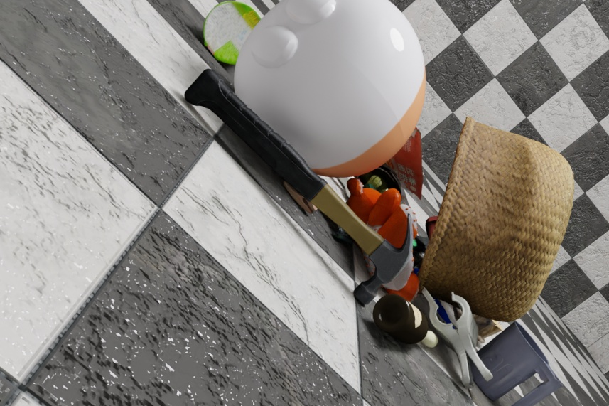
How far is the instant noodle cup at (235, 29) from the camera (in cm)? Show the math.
Edges: (246, 4), (215, 59)
True size across the view ≈ 10.5 cm
Size in pixels = √((246 - 215)² + (59 - 4)²) = 63 px
Focal length ≈ 650 px
Distance from the camera = focal length × true size / size in pixels = 650 × 10.5 / 63 = 108.3 cm
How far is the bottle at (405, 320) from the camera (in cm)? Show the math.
Edges: (375, 303), (438, 343)
True size across the view ≈ 9.5 cm
Size in pixels = √((438 - 375)² + (343 - 303)²) = 75 px
Distance from the camera = focal length × true size / size in pixels = 650 × 9.5 / 75 = 82.3 cm
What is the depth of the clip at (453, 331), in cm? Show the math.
Edges: (429, 292), (463, 384)
True size across the view ≈ 14.2 cm
Size in pixels = √((463 - 429)² + (384 - 292)²) = 98 px
Distance from the camera = focal length × true size / size in pixels = 650 × 14.2 / 98 = 94.2 cm
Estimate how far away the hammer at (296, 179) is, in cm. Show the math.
Edges: (210, 69), (389, 280)
True size across the view ≈ 33.2 cm
Size in pixels = √((389 - 210)² + (280 - 69)²) = 277 px
Distance from the camera = focal length × true size / size in pixels = 650 × 33.2 / 277 = 77.9 cm
